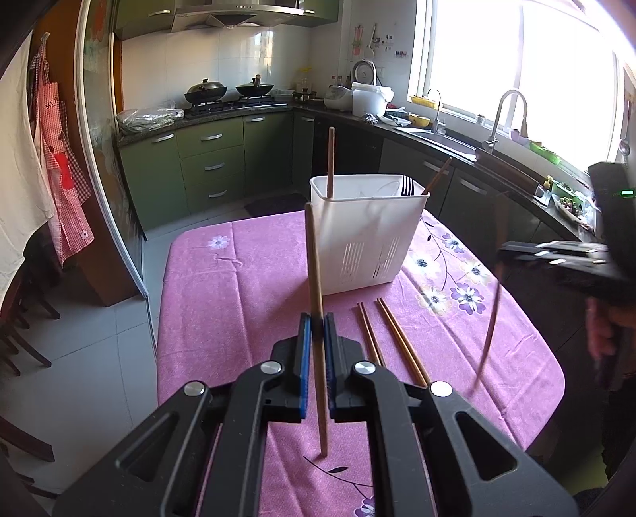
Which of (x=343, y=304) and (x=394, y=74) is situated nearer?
(x=343, y=304)

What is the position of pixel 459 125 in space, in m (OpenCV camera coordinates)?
(0.879, -0.827, 1.136)

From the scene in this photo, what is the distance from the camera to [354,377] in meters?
0.077

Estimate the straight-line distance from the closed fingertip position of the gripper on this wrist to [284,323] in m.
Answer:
0.195

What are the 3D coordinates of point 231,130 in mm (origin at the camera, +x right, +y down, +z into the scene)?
(-576, -896, 1438)

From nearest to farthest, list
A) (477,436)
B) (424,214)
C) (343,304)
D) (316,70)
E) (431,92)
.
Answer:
1. (477,436)
2. (343,304)
3. (424,214)
4. (431,92)
5. (316,70)

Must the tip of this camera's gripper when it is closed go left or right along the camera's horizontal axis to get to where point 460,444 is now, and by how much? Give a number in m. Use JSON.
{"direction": "right", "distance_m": 0.038}

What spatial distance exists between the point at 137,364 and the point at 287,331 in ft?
3.494

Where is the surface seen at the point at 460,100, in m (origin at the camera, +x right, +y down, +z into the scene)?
(0.955, -1.058, 1.138)

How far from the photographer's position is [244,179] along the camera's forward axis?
1.750 metres

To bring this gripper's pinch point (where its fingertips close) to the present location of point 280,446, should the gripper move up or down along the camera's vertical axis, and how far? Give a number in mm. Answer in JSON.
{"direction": "down", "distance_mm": 156}

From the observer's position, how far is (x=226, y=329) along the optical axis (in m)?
0.299

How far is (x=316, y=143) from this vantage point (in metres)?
1.534

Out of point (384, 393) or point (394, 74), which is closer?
point (384, 393)

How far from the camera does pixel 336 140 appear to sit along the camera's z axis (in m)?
1.352

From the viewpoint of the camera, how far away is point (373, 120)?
3.603 feet

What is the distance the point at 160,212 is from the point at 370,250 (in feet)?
5.651

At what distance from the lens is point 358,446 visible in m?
0.199

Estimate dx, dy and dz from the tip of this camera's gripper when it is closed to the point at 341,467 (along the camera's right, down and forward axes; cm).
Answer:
(2.6, 17.4, 5.1)

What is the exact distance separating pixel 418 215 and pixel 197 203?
1733 mm

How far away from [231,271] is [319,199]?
0.205m

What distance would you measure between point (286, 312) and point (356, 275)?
11.1 cm

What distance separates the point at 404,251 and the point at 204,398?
32.3 cm

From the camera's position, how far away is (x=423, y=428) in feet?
0.198

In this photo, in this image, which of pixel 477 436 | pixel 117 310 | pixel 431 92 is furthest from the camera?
pixel 431 92

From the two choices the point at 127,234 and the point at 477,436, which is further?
the point at 127,234

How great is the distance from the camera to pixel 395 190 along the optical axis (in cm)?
31.8
